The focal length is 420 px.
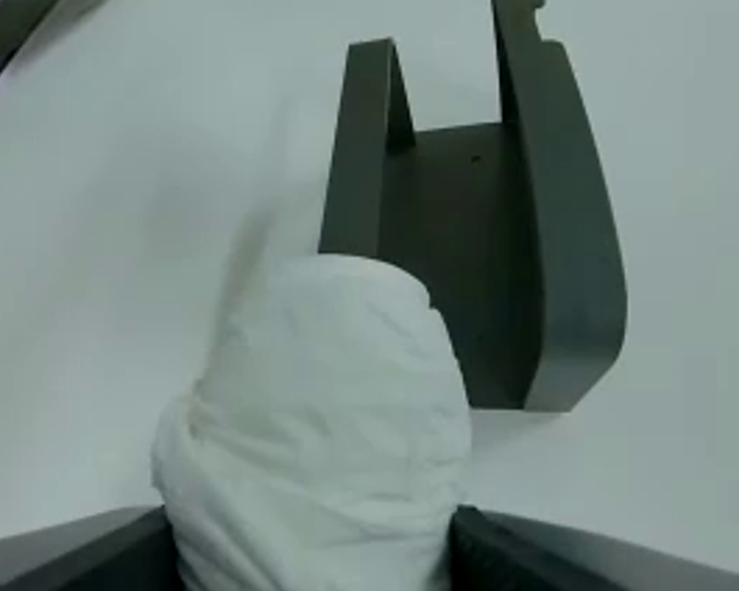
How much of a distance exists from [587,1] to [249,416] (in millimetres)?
374

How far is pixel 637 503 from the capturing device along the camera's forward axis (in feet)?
0.484

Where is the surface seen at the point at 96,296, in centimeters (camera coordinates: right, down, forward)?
(-21.0, 0.1, 28.4)

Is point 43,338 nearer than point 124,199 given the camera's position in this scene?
Yes

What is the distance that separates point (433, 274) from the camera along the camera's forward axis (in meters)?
0.210

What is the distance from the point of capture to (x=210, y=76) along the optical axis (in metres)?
0.365

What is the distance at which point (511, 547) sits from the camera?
69 millimetres

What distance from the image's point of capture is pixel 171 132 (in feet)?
1.124

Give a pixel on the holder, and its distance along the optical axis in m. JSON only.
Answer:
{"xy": [486, 213], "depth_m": 0.218}

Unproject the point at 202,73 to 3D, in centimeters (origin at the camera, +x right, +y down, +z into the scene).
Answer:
(-16.3, -22.5, 37.3)

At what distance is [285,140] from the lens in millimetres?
291

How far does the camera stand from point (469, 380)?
184 millimetres

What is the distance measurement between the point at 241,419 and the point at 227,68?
39.0cm

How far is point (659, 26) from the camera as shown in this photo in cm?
24.8

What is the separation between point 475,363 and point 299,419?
12.4 centimetres

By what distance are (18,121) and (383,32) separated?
0.616 meters

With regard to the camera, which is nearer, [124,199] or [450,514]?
[450,514]

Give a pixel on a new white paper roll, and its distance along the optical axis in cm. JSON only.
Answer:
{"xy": [316, 494], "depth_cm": 7.5}

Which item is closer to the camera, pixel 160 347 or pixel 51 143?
pixel 160 347
